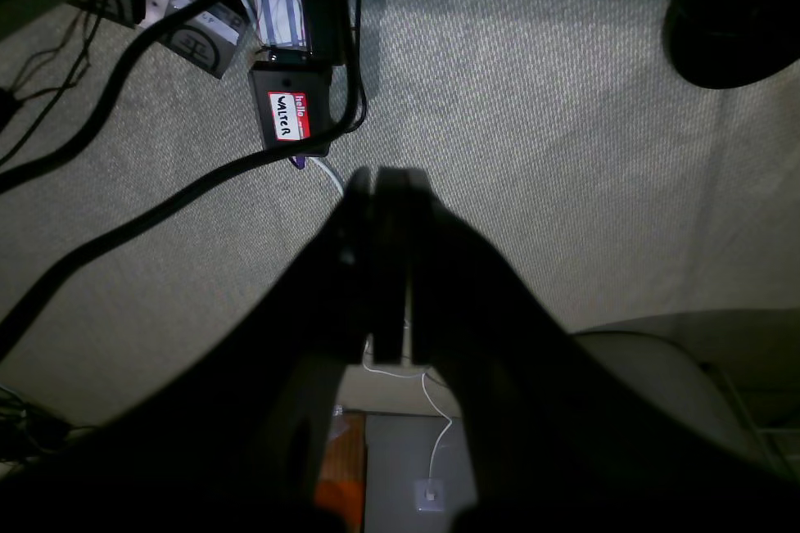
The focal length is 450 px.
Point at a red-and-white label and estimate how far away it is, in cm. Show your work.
Position in the image: (288, 106)
Edges: (286, 92), (292, 140)
Size in the image = √((292 − 286)² + (140 − 92)²) = 48 px
Actual size ≈ 6.5 cm
Depth = focal length × actual size ÷ size in the image = 450 × 6.5 ÷ 48 = 60.9 cm
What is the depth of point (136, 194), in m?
0.802
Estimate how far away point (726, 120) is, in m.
0.698
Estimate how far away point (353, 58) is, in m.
0.597
